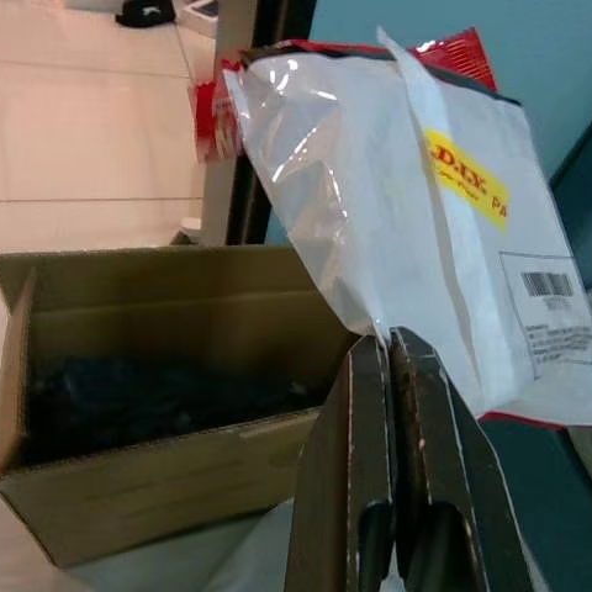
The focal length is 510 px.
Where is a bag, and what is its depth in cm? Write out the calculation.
Position in the image: (400, 173)
Edge pixels: (359, 57), (481, 415)
Apparent size = √((481 − 359)² + (415 − 57)²) = 378 px
Actual size ≈ 10.0 cm
Depth = focal length × actual size / apparent size = 510 × 10.0 / 378 = 13.5 cm
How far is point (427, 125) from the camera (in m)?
0.146
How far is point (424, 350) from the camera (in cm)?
9.3
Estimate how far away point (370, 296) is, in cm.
11.1
